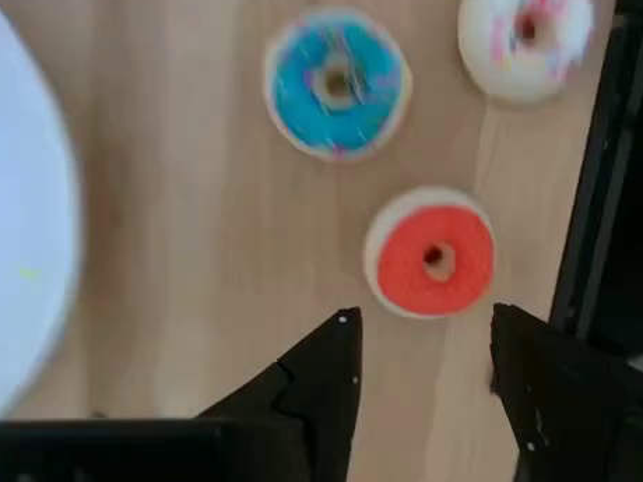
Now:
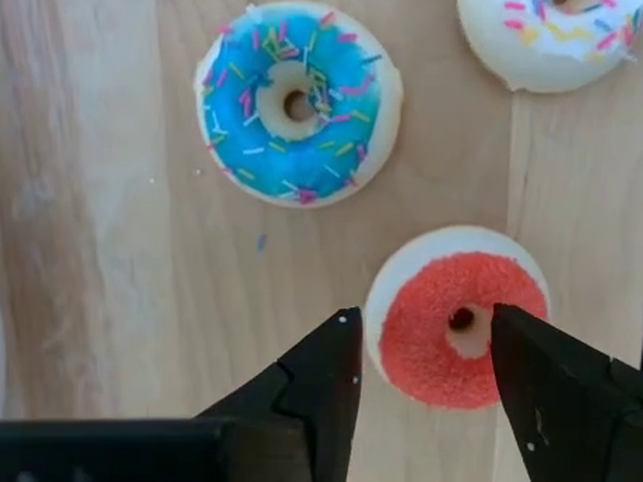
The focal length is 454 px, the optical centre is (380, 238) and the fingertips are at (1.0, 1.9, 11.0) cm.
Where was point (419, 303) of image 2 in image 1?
[406, 238]
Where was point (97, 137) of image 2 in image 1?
[180, 88]
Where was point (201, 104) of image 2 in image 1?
[273, 75]
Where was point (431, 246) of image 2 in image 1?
[419, 198]
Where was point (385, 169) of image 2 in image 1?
[393, 140]
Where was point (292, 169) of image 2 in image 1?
[333, 130]
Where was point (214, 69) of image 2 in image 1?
[286, 51]
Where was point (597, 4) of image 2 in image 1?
[550, 48]
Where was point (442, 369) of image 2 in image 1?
[417, 286]
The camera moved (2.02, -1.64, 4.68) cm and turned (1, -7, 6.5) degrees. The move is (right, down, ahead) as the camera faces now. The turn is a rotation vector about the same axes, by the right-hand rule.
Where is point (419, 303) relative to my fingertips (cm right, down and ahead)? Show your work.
Same point in image 1: (406, 238)
Lens distortion: small
Without the rotation = (406, 238) rotated by (-1, 7, -6.5) degrees = (462, 240)
Parallax in y = 240 − 303 = -63 px
Pixels from centre = 240 − 238 = 2 px
Depth = (focal length × move down − pixels from centre × move ahead) ÷ parallax = (454 × (-1.64) − 2 × 4.68) ÷ (-63) = (-744.56 − 9.36) ÷ (-63) = -753.92 ÷ (-63) = 12.0 cm
Right of the camera = (x − centre x) × depth ÷ focal length = (419 − 380) × 12.0 ÷ 454 = 1.0 cm
Down from the camera = (y − centre y) × depth ÷ focal length = (303 − 238) × 12.0 ÷ 454 = 1.7 cm
Offset = (right, down, depth) − fingertips = (1.0, 1.7, 12.0) − (1.0, 1.9, 11.0) = (0.0, -0.2, 1.0) cm
If I closed now, would that point be between the fingertips? maybe
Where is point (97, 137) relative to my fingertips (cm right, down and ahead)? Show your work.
Same point in image 1: (180, 88)
Lens distortion: small
Without the rotation = (180, 88) rotated by (-1, 7, -6.5) degrees = (230, 123)
Parallax in x = 230 − 97 = 133 px
Pixels from centre = 230 − 380 = -150 px
Depth = (focal length × move right − pixels from centre × move ahead) ÷ parallax = (454 × 2.02 − (-150) × 4.68) ÷ 133 = (917.08 − (-702)) ÷ 133 = 1619.08 ÷ 133 = 12.2 cm
Right of the camera = (x − centre x) × depth ÷ focal length = (97 − 380) × 12.2 ÷ 454 = -7.6 cm
Down from the camera = (y − centre y) × depth ÷ focal length = (137 − 238) × 12.2 ÷ 454 = -2.7 cm
Offset = (right, down, depth) − fingertips = (-7.6, -2.7, 12.2) − (1.0, 1.9, 11.0) = (-8.6, -4.6, 1.2) cm
If I closed now, would that point be between the fingertips? no
